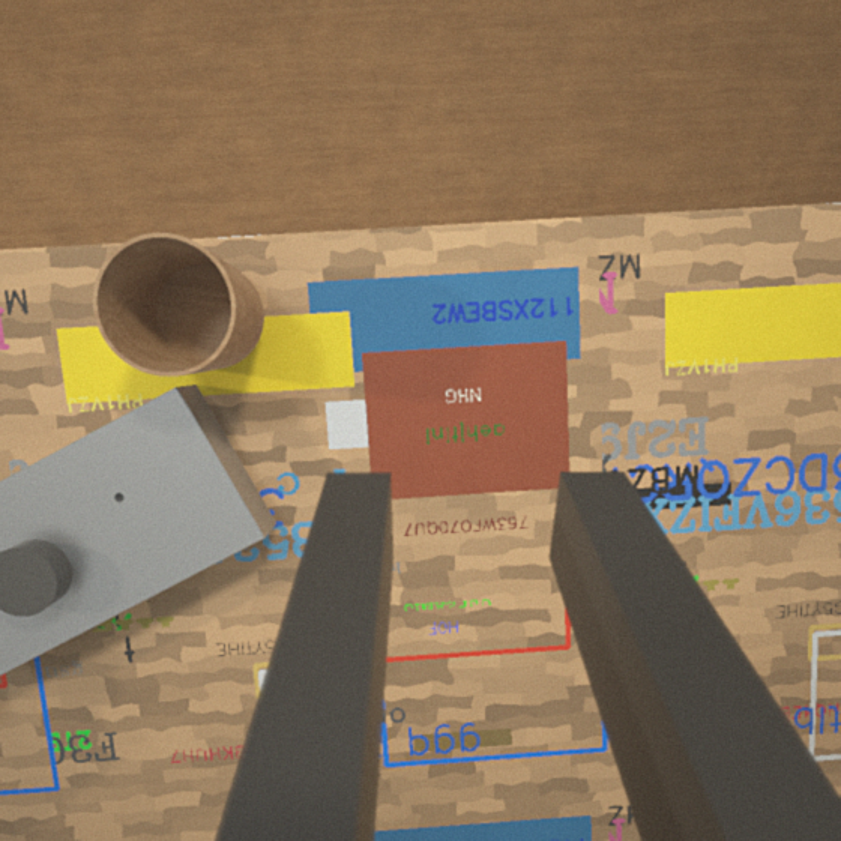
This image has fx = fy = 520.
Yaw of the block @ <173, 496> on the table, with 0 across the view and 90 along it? ~28°
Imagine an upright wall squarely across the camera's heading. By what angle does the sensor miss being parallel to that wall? ~83°
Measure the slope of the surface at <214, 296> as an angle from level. ~0°
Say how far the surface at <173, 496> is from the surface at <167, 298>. ~10.6 centimetres
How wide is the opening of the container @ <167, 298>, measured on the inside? ~5.9 centimetres
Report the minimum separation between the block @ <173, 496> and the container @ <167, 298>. ~0.8 centimetres
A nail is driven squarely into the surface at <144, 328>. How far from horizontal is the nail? ~3°
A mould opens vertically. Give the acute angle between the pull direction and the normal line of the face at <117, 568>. ~0°
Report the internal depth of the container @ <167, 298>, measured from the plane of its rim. ~5.1 centimetres
